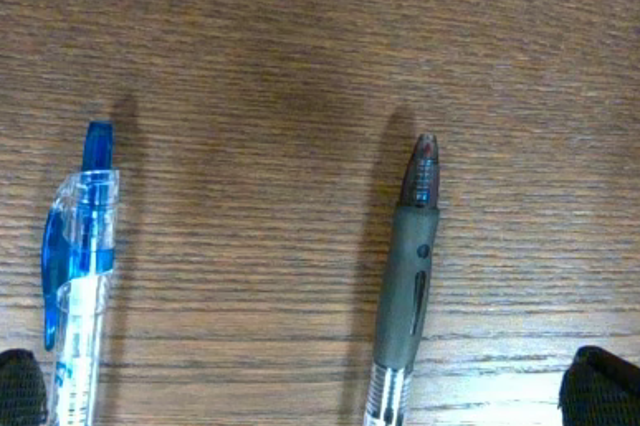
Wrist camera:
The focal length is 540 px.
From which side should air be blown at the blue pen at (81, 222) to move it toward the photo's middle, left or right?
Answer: left
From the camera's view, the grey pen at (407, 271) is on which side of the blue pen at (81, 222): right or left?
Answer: right
